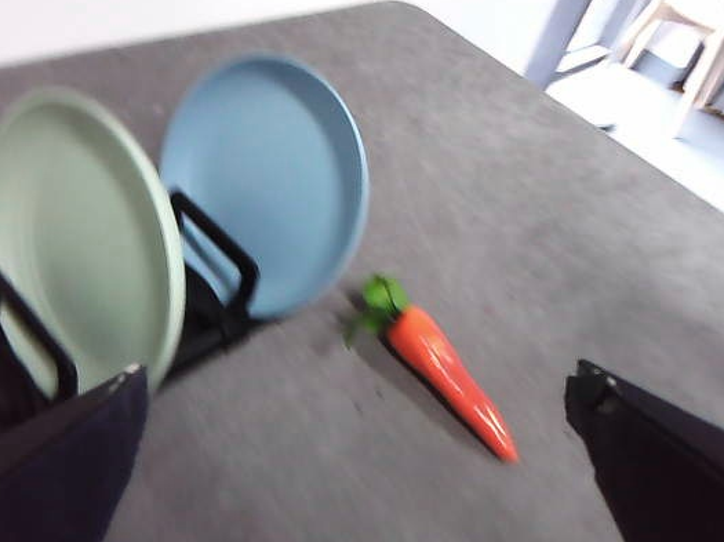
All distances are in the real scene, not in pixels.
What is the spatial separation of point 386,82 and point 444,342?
48.4cm

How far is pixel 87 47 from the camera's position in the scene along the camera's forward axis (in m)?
0.75

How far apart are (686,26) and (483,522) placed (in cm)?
293.5

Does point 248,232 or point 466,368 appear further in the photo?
point 466,368

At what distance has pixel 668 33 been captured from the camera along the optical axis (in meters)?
2.97

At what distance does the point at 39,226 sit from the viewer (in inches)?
17.15

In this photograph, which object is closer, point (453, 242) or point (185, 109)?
point (185, 109)

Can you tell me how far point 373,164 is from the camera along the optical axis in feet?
2.41

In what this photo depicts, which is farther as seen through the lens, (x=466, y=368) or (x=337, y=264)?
(x=466, y=368)

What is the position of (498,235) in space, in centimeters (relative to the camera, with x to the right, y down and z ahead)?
(15.3, -4.0, 70.2)

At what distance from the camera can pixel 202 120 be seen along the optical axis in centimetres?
53.0

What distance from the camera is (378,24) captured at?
1.01 metres

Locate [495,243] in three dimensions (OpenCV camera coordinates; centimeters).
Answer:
(14.8, -3.1, 69.0)

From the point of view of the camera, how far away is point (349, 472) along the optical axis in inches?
18.08

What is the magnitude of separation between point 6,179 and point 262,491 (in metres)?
0.28

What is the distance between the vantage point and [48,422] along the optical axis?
10.3 centimetres

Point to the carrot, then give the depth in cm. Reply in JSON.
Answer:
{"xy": [448, 368], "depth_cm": 51.1}

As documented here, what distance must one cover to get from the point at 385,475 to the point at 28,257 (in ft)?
0.98
